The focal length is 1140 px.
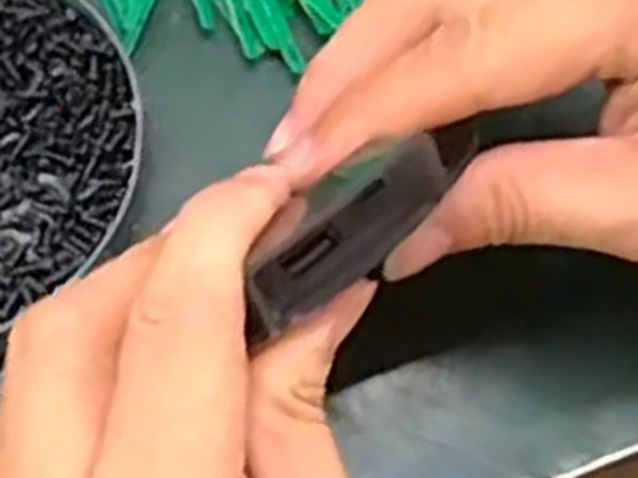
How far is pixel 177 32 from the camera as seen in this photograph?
329 millimetres

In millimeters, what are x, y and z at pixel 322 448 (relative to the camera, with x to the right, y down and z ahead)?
(0, 41, 227)

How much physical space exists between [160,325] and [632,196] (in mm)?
104

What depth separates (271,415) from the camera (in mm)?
224

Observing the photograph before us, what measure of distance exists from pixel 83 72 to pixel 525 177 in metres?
0.125

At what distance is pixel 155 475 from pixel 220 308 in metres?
0.031

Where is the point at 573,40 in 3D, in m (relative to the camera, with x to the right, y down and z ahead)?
(0.049, -0.039, 0.225)

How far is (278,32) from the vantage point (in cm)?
32.3

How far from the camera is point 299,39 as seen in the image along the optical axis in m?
0.326

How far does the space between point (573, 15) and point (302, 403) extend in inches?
3.66

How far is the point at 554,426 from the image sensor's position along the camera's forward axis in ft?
1.000

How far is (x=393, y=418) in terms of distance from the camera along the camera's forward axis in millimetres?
298

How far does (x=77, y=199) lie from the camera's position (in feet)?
0.960

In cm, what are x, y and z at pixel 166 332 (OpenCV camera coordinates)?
(-2.6, 1.5, 19.2)

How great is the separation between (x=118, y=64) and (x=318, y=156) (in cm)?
8.5

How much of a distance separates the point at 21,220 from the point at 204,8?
0.085 metres

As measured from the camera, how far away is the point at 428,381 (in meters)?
0.303

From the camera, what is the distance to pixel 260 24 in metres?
0.324
